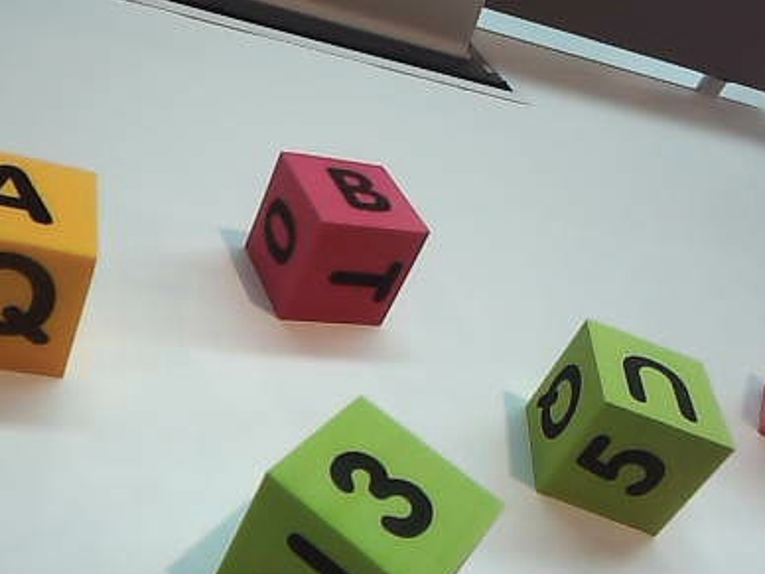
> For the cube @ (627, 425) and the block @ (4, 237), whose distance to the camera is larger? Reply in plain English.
Between the block @ (4, 237) and the cube @ (627, 425), the one that lies farther from the camera is the cube.
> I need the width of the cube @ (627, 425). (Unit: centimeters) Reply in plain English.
The real-world width of the cube @ (627, 425) is close to 7.3 cm.
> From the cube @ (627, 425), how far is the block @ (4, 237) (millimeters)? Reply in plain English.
A straight line from the cube @ (627, 425) to the block @ (4, 237) would be 217 mm long.
